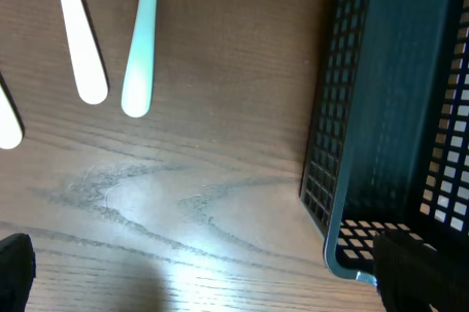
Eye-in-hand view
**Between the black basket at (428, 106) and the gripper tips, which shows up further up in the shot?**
the black basket at (428, 106)

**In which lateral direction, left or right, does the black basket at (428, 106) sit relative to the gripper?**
right

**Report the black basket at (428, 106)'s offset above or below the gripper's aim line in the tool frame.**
down by 0.037 meters

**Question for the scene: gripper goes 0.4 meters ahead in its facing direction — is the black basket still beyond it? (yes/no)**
no

